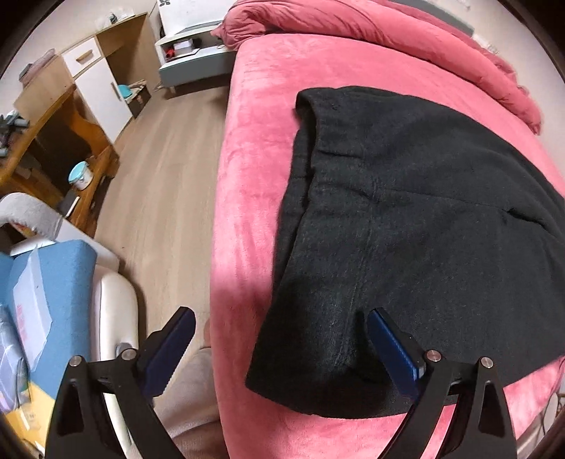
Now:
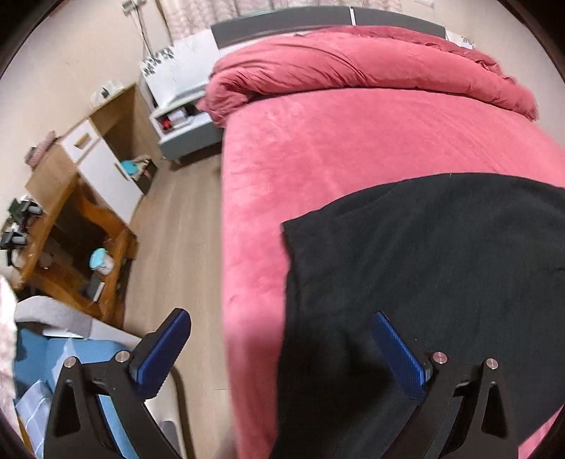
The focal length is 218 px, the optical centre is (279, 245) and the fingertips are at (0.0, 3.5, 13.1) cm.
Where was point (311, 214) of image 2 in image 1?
[327, 89]
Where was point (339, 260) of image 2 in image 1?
[353, 119]
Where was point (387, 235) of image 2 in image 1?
[395, 117]
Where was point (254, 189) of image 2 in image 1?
[268, 80]
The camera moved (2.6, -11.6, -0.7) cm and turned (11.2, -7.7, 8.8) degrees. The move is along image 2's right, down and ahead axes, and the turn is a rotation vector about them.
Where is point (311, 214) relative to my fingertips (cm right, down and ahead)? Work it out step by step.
In image 1: (327, 89)
Lens distortion: too large to triangulate
Depth by eye ≈ 23.0 cm
Right of the camera = (x - centre x) × depth / focal length = (311 - 279) × 23.0 / 218 = 3.4 cm
Down from the camera = (y - centre y) × depth / focal length = (214 - 245) × 23.0 / 218 = -3.3 cm
Offset = (right, down, depth) - fingertips = (3.4, -3.3, 23.0) - (0.0, 3.5, 13.1) = (3.4, -6.8, 9.9) cm
Would closing now pinch that exact spot? no
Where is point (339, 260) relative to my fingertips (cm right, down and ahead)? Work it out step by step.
In image 1: (353, 119)
Lens distortion: too large to triangulate
Depth by eye ≈ 19.9 cm
Right of the camera = (x - centre x) × depth / focal length = (339 - 279) × 19.9 / 218 = 5.5 cm
Down from the camera = (y - centre y) × depth / focal length = (260 - 245) × 19.9 / 218 = 1.4 cm
Offset = (right, down, depth) - fingertips = (5.5, 1.4, 19.9) - (0.0, 3.5, 13.1) = (5.5, -2.1, 6.8) cm
Would closing now pinch that exact spot? no
